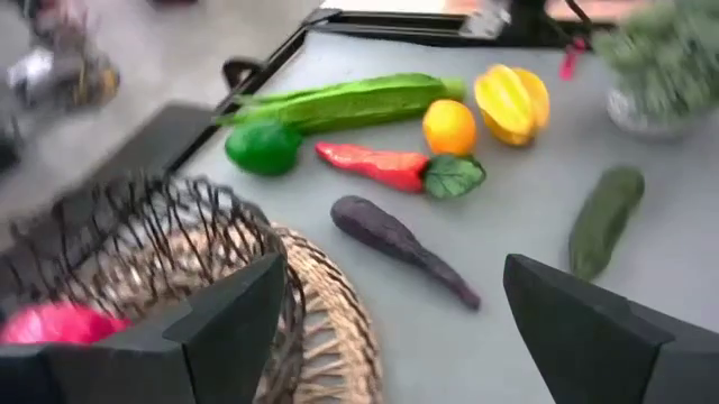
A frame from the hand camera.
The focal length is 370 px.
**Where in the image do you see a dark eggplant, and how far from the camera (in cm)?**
(400, 244), 32.2 cm

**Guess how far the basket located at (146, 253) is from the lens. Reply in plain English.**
The basket located at (146, 253) has a depth from the camera of 34.9 cm.

